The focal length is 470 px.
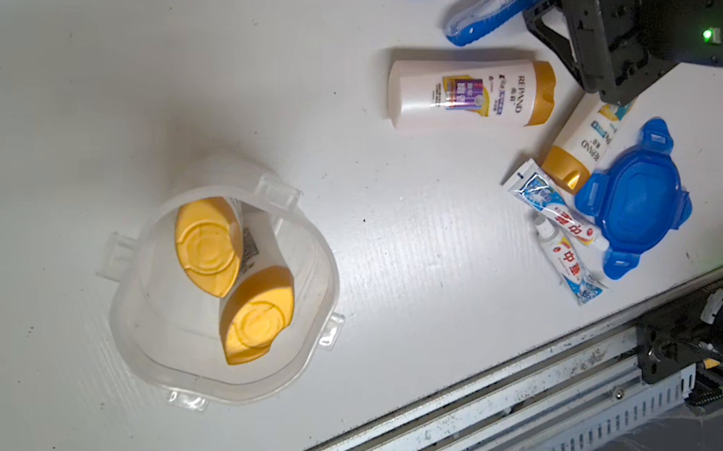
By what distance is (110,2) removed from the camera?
256 mm

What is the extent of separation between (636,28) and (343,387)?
0.955 feet

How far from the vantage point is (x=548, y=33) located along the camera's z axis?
0.947ft

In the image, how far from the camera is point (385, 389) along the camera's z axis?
0.365 meters

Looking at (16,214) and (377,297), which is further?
(377,297)

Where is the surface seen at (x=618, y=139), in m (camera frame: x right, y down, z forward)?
(0.210, -0.066, 0.365)

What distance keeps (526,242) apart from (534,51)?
5.39 inches

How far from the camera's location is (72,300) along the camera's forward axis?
0.947 feet

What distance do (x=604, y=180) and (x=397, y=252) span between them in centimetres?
18.0

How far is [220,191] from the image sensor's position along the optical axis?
0.191 metres

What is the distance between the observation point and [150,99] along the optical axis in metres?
0.272

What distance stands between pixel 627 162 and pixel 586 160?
61 mm

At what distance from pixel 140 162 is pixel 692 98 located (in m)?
0.424

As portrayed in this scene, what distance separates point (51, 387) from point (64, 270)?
0.072m

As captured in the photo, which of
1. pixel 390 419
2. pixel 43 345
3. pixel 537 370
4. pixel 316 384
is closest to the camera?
pixel 43 345

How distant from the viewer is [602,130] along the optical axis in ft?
1.077

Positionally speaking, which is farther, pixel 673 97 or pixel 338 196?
pixel 673 97

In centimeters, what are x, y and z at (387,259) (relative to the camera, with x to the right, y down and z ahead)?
(2.0, 2.3, 33.7)

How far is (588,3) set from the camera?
0.237 meters

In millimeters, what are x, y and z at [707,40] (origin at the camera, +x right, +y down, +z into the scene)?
(169, -84, 215)

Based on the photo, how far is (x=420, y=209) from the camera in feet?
1.096

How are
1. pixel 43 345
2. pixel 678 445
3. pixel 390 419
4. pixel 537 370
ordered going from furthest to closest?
pixel 678 445, pixel 537 370, pixel 390 419, pixel 43 345

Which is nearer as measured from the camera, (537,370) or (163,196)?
(163,196)
